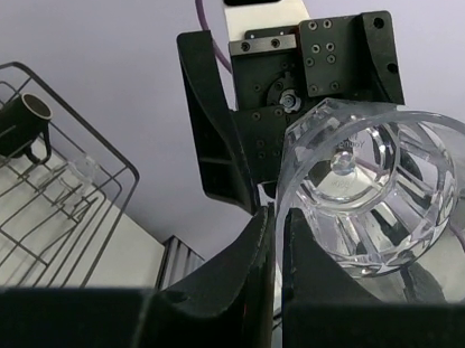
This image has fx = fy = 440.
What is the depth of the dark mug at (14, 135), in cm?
64.5
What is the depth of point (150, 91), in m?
0.791
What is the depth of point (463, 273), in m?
0.160
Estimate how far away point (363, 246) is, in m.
0.174
